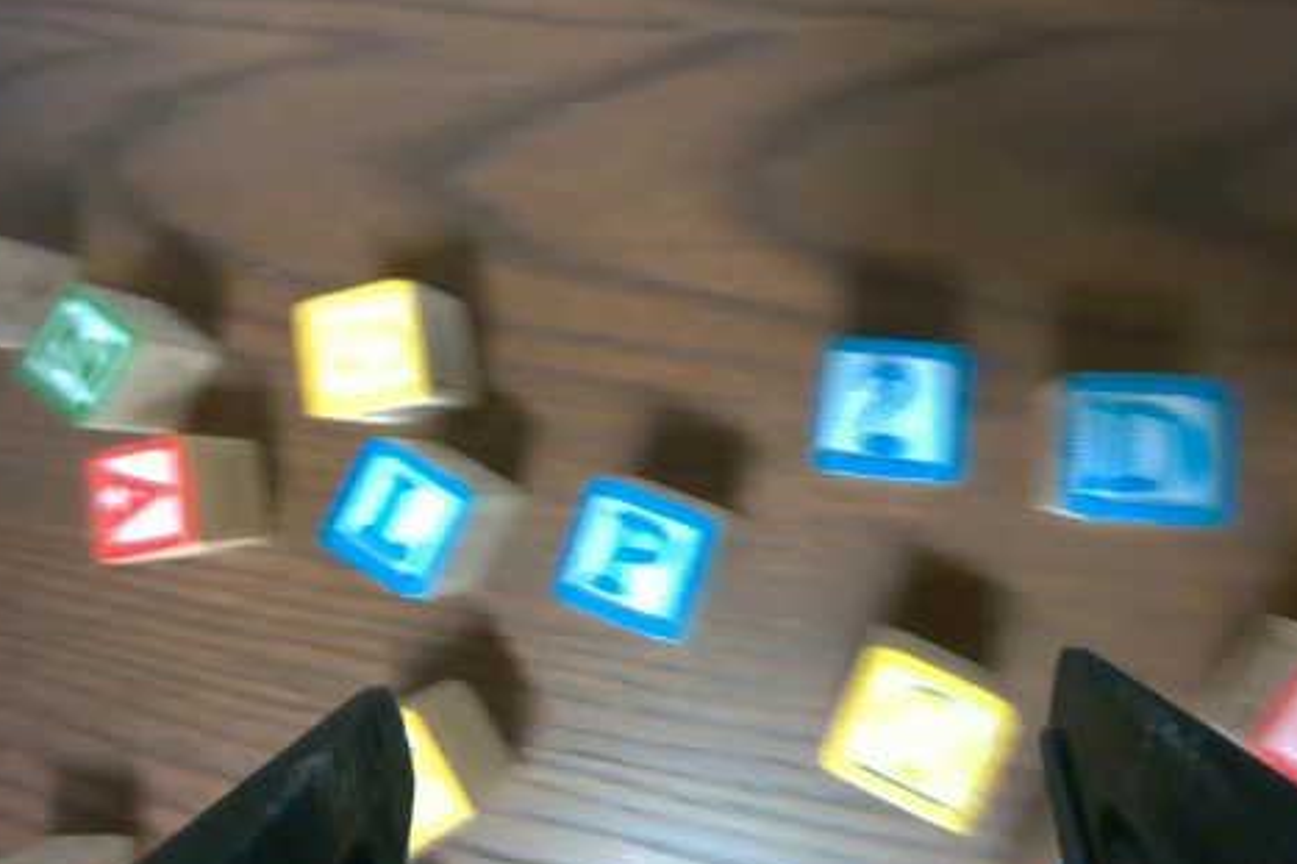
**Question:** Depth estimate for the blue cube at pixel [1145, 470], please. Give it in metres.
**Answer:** 0.184 m.

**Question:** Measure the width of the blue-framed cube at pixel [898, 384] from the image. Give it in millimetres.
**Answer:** 33 mm.

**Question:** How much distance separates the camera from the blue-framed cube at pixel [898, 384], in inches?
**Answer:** 7.7 in.

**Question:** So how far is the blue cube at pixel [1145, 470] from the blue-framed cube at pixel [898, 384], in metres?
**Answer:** 0.053 m.

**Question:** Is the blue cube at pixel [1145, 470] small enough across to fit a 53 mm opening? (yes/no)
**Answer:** Yes.

